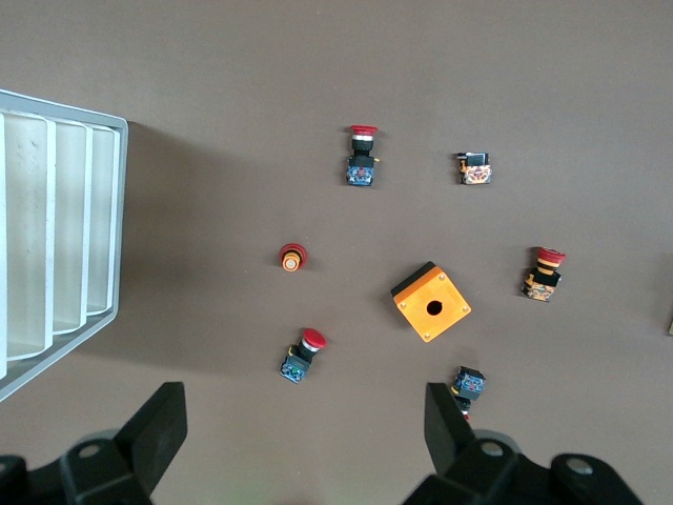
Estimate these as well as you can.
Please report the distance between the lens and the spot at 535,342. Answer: Roughly 0.641 m.
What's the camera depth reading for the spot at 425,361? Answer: 0.641 m or so.
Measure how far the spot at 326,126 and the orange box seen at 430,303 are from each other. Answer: About 0.281 m apart.
